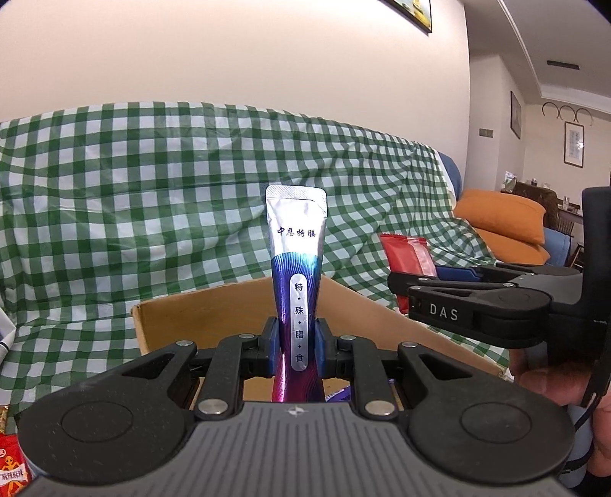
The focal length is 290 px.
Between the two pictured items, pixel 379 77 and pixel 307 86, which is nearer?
pixel 307 86

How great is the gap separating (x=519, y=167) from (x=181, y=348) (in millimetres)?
4369

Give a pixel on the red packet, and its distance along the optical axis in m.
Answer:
(407, 252), 0.240 m

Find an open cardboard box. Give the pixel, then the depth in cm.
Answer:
[183,317], 35.4 cm

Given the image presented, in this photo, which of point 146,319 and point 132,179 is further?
point 132,179

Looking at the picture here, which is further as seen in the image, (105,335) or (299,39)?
(299,39)

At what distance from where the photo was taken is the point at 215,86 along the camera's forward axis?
68.0 cm

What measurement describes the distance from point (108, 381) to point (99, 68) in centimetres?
81.3

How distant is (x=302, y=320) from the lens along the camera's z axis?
0.13m

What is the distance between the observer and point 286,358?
0.13m

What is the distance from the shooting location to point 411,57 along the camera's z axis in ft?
3.69

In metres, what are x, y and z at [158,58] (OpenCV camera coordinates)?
(-0.378, -0.532, 0.561)

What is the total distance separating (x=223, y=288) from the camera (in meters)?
0.38

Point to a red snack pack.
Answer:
[12,463]

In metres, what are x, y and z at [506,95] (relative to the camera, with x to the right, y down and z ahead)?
(2.344, -1.802, 2.163)

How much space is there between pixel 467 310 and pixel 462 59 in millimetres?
2283

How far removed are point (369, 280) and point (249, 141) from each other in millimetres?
478

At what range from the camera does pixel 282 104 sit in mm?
815

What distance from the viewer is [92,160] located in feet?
1.47

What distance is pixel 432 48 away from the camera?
1.22 meters
